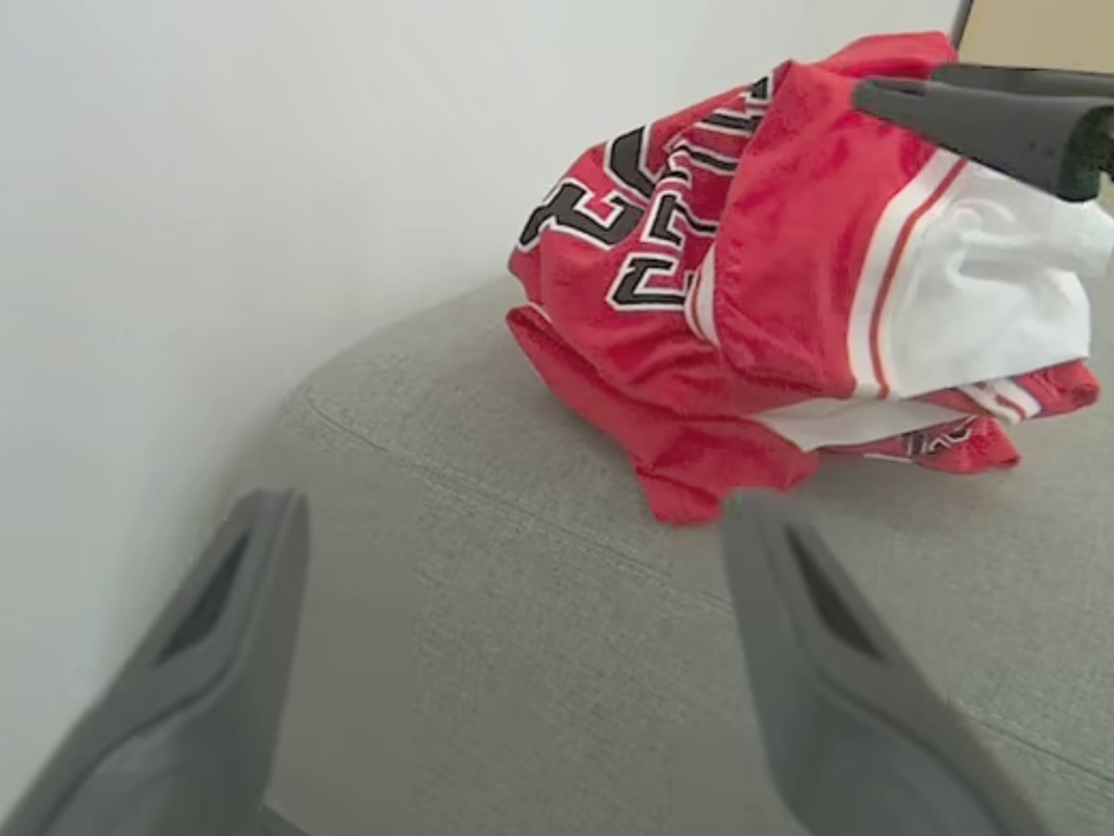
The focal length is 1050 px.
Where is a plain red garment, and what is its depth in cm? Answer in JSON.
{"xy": [712, 264], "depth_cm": 38.6}
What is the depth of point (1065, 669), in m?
0.361
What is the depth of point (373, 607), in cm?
45.2
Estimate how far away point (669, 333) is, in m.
0.399
